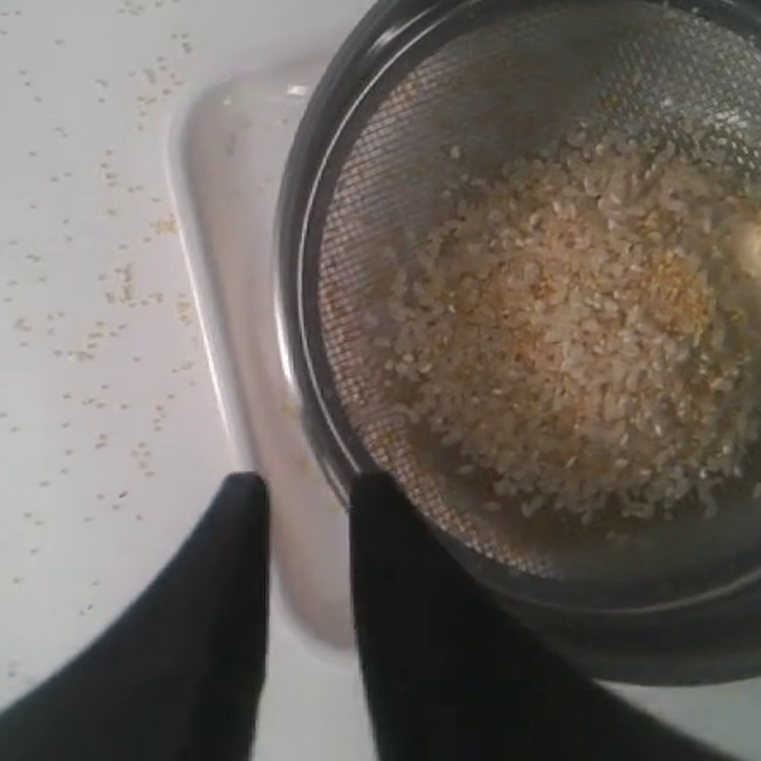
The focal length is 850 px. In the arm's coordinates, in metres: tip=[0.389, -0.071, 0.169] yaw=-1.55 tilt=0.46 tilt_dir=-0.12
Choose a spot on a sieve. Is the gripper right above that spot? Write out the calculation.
Sieve: at (515, 44)
Where the gripper would land: (266, 455)
Offset right in the image ≈ 0.078 m
Offset up in the image ≈ 0.131 m
Image right, in the arm's axes = (cos(yaw), sin(yaw)) = (cos(-1.55), sin(-1.55)) = (0.021, -1.000)
Image up, in the arm's axes = (-sin(yaw), cos(yaw)) = (1.000, 0.021)
Move = offset right × image right + offset up × image up = 0.078 × (0.021, -1.000) + 0.131 × (1.000, 0.021) = (0.133, -0.075) m
Target = tip + move = (0.389, -0.071) + (0.133, -0.075) = (0.522, -0.146) m
Length of the move = √(0.133² + (-0.075)²) = 0.153 m
Lined up (within 0.02 m)? 0.153 ≥ 0.02, so no
